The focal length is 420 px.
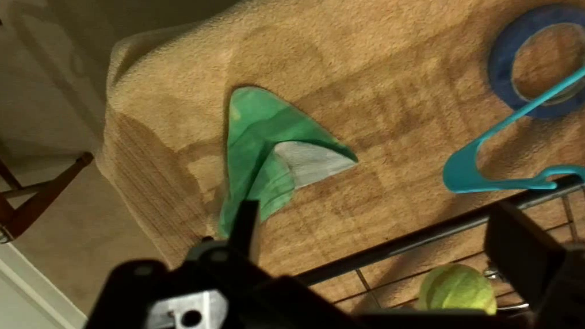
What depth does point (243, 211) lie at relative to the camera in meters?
0.144

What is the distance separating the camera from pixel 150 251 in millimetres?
1596

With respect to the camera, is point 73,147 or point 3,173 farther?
point 73,147

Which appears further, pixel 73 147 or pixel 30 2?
pixel 73 147

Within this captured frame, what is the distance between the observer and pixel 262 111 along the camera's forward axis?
46.4 centimetres

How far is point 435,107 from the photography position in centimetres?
46.3

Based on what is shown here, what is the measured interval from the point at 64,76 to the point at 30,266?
32.63 inches

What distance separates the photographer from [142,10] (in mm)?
1172

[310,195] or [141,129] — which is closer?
[141,129]

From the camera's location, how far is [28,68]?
4.153 ft

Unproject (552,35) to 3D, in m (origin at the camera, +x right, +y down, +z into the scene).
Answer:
(0.260, -0.129, 0.425)

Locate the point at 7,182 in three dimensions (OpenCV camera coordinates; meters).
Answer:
(-0.855, 0.053, 1.264)

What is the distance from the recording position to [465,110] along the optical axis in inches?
18.23

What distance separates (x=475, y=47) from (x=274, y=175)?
249mm

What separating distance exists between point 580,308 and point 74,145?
4.969 feet

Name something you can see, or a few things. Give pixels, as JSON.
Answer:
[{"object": "black wire rack", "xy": [409, 243]}]

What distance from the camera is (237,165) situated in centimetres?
48.2

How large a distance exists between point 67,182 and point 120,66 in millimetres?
917
